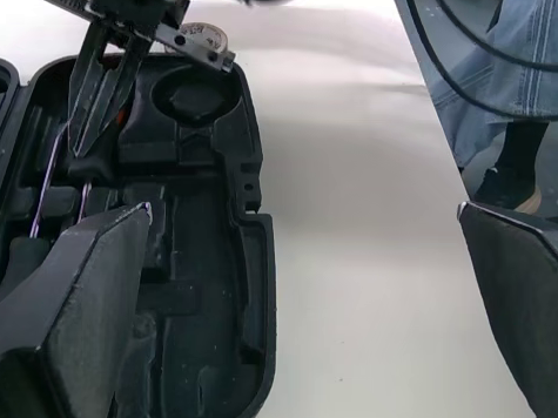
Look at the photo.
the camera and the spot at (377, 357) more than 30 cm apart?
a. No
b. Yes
a
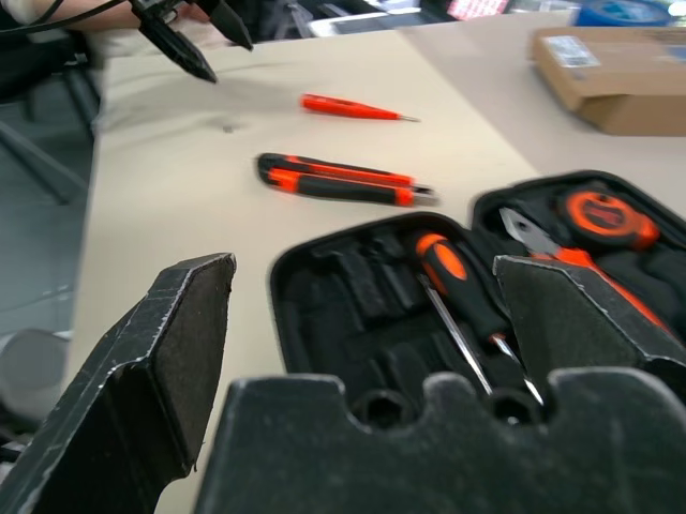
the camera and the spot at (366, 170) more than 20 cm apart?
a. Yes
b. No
a
